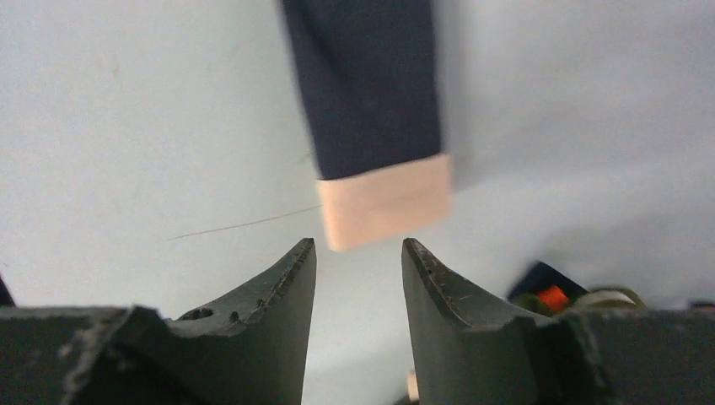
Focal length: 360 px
| gripper tip distance to the navy cloth seen at [361, 40] | 10.9 cm |
